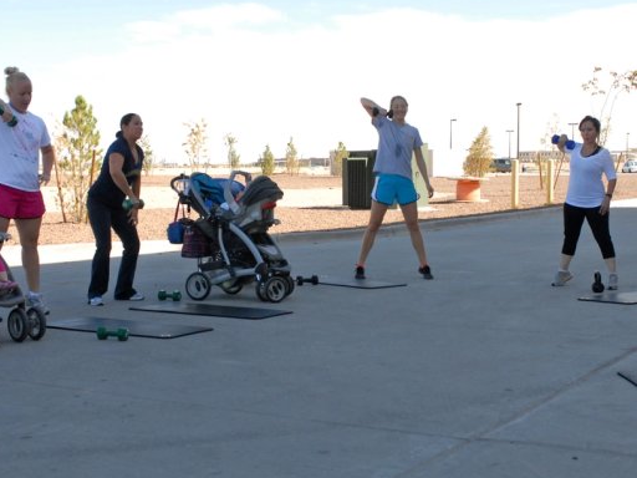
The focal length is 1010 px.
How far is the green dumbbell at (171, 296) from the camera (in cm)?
947.7
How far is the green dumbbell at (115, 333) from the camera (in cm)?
729.7
